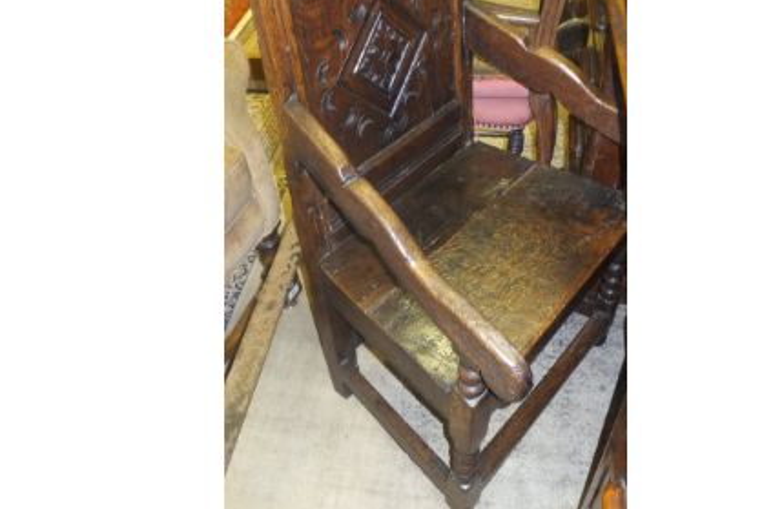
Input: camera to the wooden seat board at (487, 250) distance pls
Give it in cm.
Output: 145
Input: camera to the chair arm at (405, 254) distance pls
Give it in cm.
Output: 116
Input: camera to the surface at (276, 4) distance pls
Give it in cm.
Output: 116
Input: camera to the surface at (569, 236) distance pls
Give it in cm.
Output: 147
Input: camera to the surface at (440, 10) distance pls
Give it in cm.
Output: 148
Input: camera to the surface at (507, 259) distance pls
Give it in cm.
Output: 143
